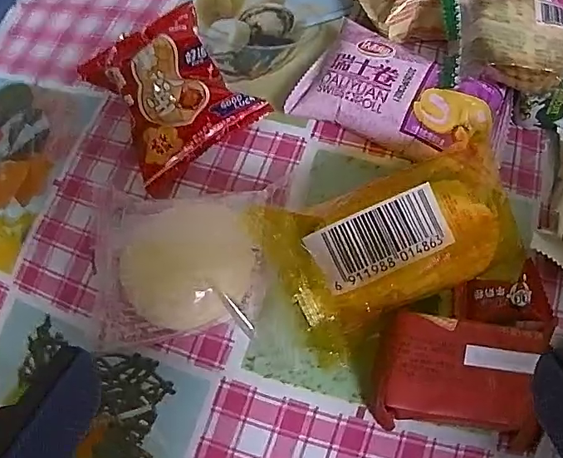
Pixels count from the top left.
I want to know how far the spot at (51,243) is from the spot at (370,293). Answer in cm. No need to be exact. Just the number. 17
Camera-to-spot at (10,450) range in cm? No need to be exact. Just the number. 7
the depth at the spot at (438,95) in cm? No need to be exact. Just the number. 22
How far is the spot at (10,450) located from the spot at (534,445) in cm? No need to be exact. Just the number. 20
